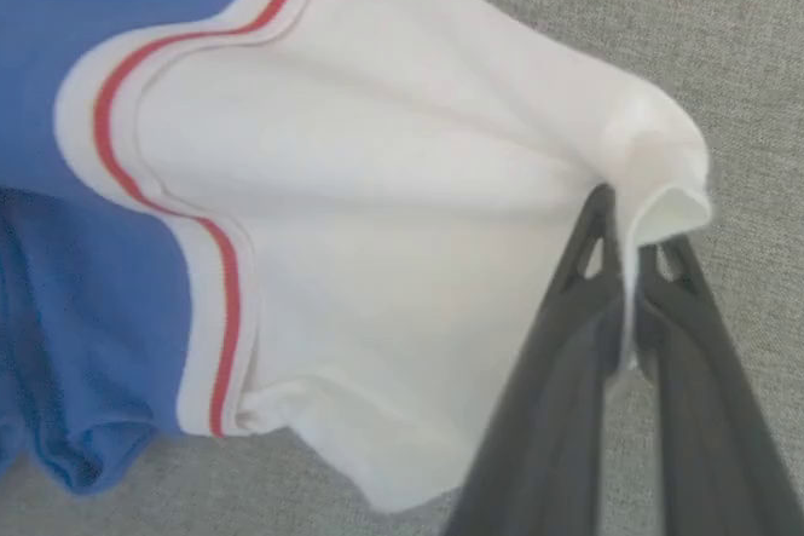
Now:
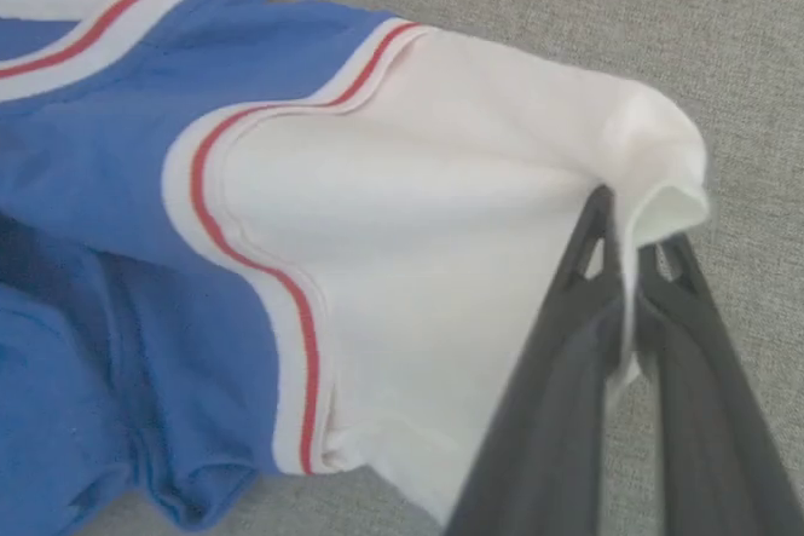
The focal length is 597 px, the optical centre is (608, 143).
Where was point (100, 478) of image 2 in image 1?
out of view
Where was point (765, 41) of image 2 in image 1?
out of view
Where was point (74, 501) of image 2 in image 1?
out of view
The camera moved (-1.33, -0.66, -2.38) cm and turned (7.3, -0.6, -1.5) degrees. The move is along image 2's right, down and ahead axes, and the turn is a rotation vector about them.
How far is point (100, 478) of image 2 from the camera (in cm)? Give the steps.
In image 1: out of view, so can't triangulate
Depth by eye ≈ 14.1 cm
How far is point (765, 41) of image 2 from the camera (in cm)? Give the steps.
In image 1: out of view, so can't triangulate
Depth by eye ≈ 20.1 cm
